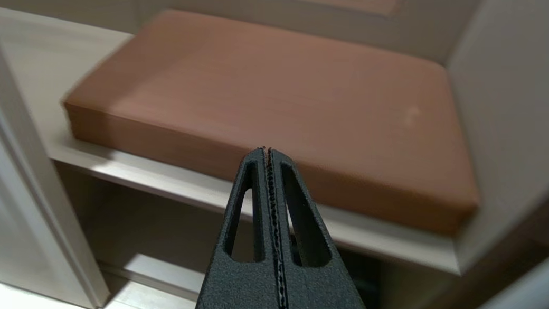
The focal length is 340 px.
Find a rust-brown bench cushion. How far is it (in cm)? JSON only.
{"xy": [274, 96], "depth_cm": 58.6}
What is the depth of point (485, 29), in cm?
59.2
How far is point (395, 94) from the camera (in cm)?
61.9
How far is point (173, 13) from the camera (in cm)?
78.4
